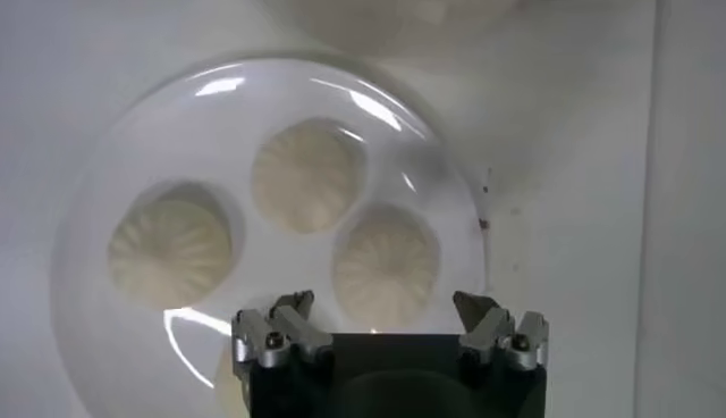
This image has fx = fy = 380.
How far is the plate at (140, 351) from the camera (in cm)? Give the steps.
Physical size ≈ 32.0 cm
Edge pixels: (51, 301), (451, 159)
Apparent size = √((451 − 51)² + (301 − 159)²) = 424 px
Distance from the camera = focal length × physical size / apparent size = 380 × 32.0 / 424 = 28.7 cm
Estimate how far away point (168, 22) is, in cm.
30.5
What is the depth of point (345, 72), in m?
0.292
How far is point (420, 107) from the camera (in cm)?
31.7
